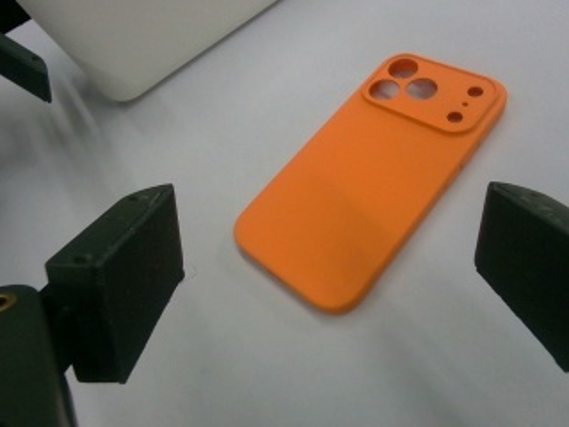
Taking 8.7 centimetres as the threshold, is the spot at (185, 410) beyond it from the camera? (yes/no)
Yes

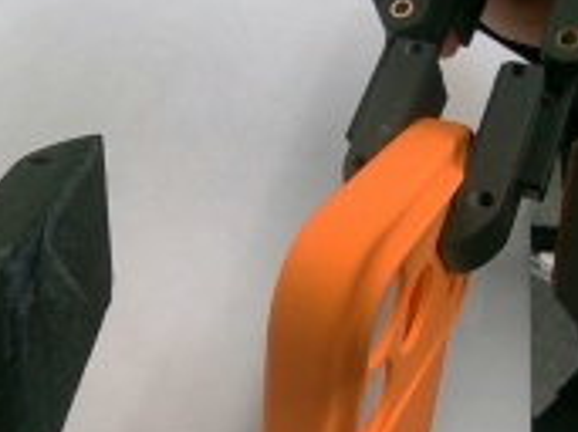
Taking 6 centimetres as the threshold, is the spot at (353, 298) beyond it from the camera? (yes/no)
Yes

